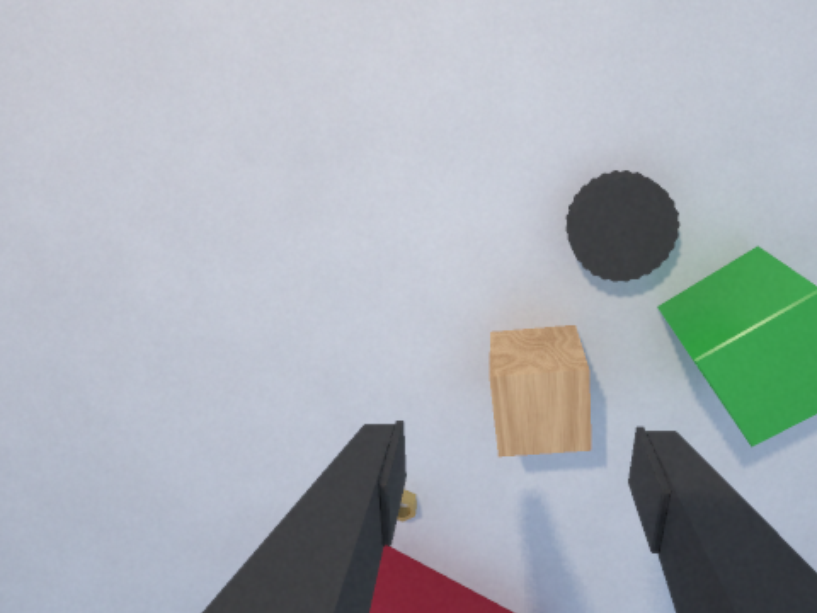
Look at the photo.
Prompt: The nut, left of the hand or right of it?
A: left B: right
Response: A

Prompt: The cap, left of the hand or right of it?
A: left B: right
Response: B

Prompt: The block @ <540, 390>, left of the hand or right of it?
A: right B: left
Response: A

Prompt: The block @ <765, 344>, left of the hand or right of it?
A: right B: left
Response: A

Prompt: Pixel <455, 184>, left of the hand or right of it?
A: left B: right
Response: A

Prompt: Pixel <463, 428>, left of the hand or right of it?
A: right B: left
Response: B

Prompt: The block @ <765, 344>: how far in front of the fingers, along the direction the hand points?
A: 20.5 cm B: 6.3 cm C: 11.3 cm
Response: B

